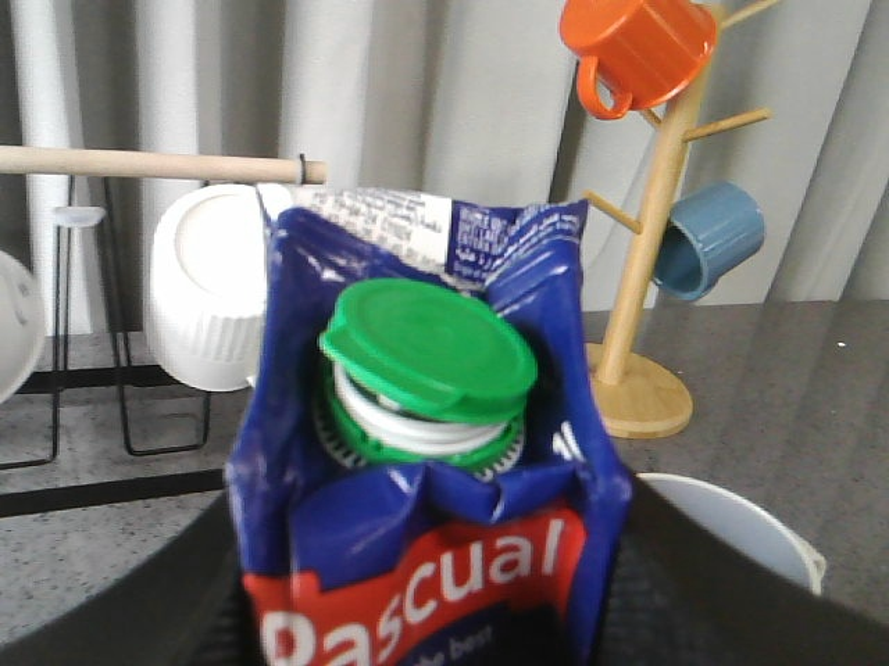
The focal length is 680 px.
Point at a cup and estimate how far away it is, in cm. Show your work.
Pixel: (646, 49)
Edge pixels: (579, 59), (709, 59)
Size in the image = 709 - 579 = 130 px
Actual size: about 7.7 cm
Distance from the camera = focal length * actual size / size in the image = 680 * 7.7 / 130 = 40.3 cm
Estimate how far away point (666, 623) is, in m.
0.064
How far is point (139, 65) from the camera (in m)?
0.487
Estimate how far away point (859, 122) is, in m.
0.729
